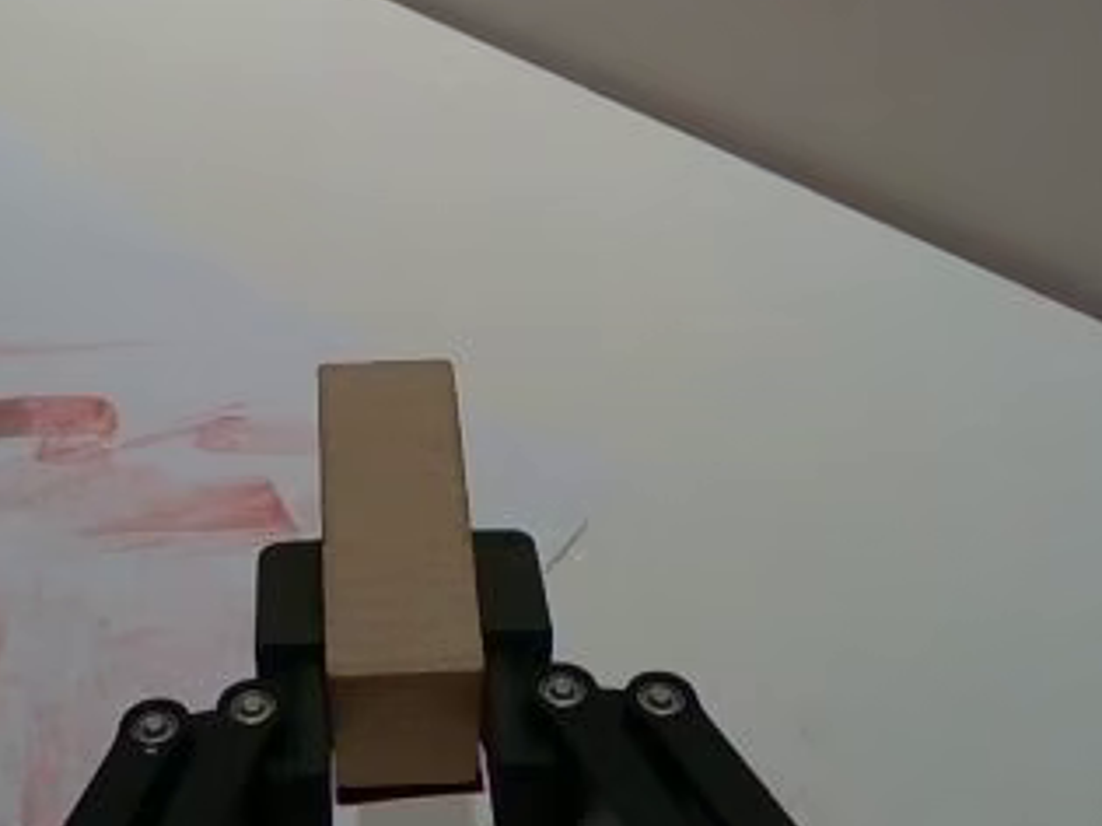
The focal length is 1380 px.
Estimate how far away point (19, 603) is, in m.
0.261
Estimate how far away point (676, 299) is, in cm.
34.5
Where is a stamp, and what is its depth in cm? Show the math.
Pixel: (393, 558)
Opposite edges: (390, 360), (411, 797)
Apparent size = sqrt((411 - 390)^2 + (797 - 360)^2) = 438 px
True size: about 5.0 cm
Distance = focal length * true size / apparent size = 1380 * 5.0 / 438 = 15.8 cm
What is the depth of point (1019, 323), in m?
0.346
